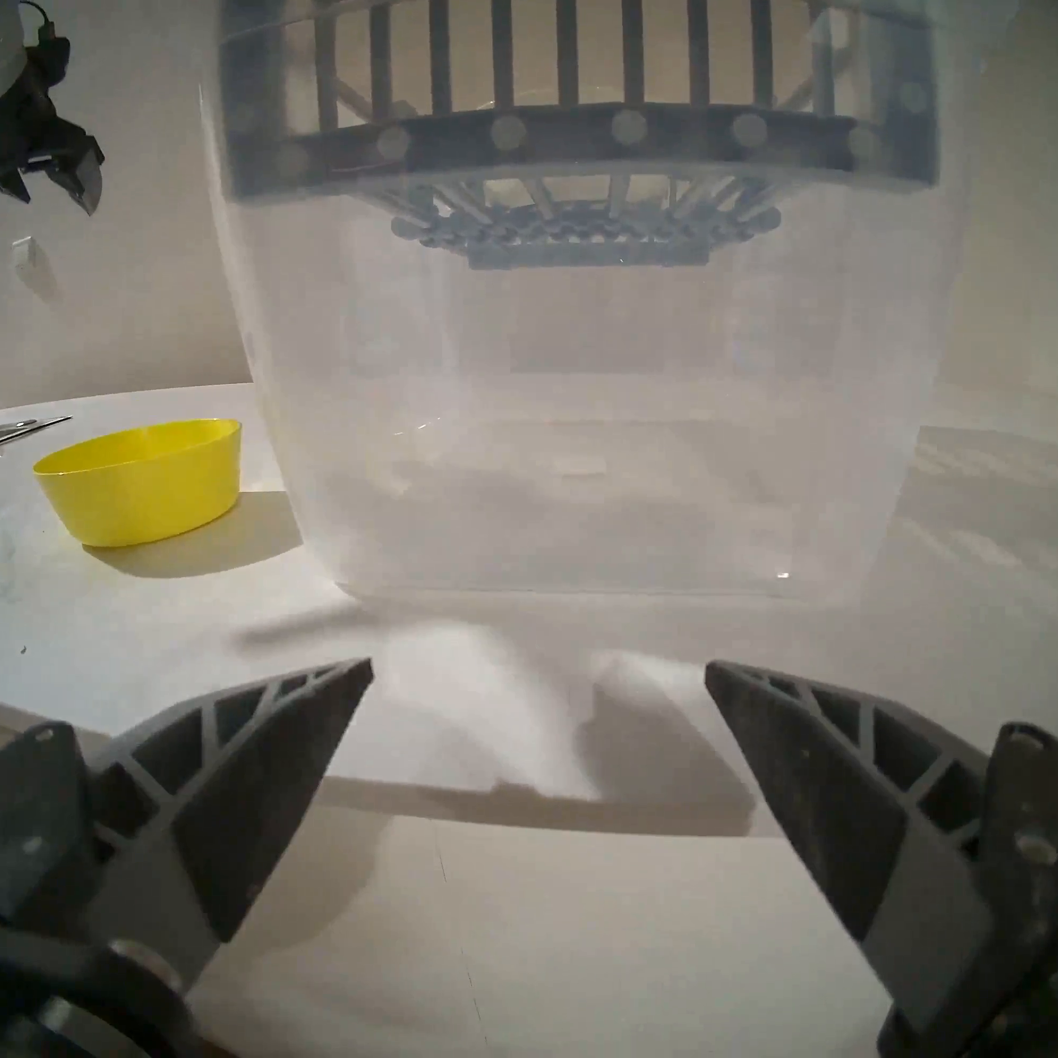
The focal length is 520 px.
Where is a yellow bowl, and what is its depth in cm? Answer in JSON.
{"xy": [139, 482], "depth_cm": 23.3}
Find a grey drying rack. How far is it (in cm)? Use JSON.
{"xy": [578, 142], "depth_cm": 13.0}
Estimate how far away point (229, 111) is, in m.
0.128
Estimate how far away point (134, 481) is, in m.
0.231
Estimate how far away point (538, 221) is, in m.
0.141
